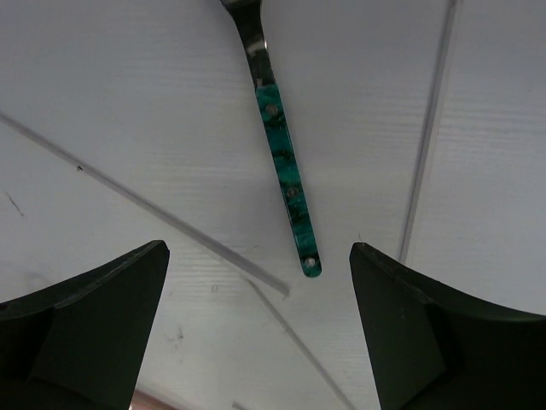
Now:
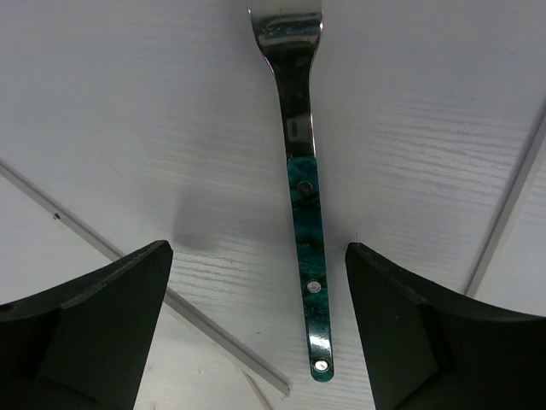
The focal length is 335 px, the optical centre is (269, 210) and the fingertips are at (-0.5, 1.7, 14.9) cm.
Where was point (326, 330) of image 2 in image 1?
[308, 230]
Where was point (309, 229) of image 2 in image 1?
[280, 143]
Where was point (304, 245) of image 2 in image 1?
[279, 158]
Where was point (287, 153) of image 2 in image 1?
[255, 83]
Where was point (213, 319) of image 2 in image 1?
[217, 239]
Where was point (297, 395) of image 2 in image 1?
[295, 297]
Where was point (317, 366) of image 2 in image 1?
[307, 263]
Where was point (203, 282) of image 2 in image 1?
[204, 209]
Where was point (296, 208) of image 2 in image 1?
[268, 128]
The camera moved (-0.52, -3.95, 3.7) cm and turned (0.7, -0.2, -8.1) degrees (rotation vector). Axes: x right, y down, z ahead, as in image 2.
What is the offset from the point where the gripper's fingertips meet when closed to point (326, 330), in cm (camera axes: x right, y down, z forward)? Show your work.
In image 1: (308, 230)
Lens distortion: small
Without the rotation = (308, 230) rotated by (-0.7, 0.2, 8.1) degrees = (306, 239)
Disparity in y = 239 - 330 = -91 px
Pixels from centre = 239 - 210 = 29 px
Depth = (focal length * move down - pixels from centre * move ahead) / disparity = (335 * (-3.95) - 29 * 3.7) / (-91) = (-1323.25 - 107.3) / (-91) = -1430.55 / (-91) = 15.7 cm
Right of the camera = (x - centre x) * depth / focal length = (326 - 269) * 15.7 / 335 = 2.7 cm
Down from the camera = (y - centre y) * depth / focal length = (330 - 210) * 15.7 / 335 = 5.6 cm
Offset = (right, down, depth) - fingertips = (2.7, 5.6, 15.7) - (-0.5, 1.7, 14.9) = (3.2, 3.9, 0.8) cm
Would closing now pinch that exact spot? no
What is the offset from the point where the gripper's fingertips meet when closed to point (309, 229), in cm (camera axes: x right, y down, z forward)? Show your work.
In image 1: (280, 143)
Lens distortion: small
Without the rotation = (280, 143) rotated by (-0.7, 0.2, 8.1) degrees = (290, 150)
Disparity in y = 150 - 229 = -79 px
Pixels from centre = 150 - 210 = -60 px
Depth = (focal length * move down - pixels from centre * move ahead) / disparity = (335 * (-3.95) - (-60) * 3.7) / (-79) = (-1323.25 - (-222)) / (-79) = -1101.25 / (-79) = 13.9 cm
Right of the camera = (x - centre x) * depth / focal length = (309 - 269) * 13.9 / 335 = 1.7 cm
Down from the camera = (y - centre y) * depth / focal length = (229 - 210) * 13.9 / 335 = 0.8 cm
Offset = (right, down, depth) - fingertips = (1.7, 0.8, 13.9) - (-0.5, 1.7, 14.9) = (2.2, -0.9, -1.0) cm
Would closing now pinch that exact spot? maybe
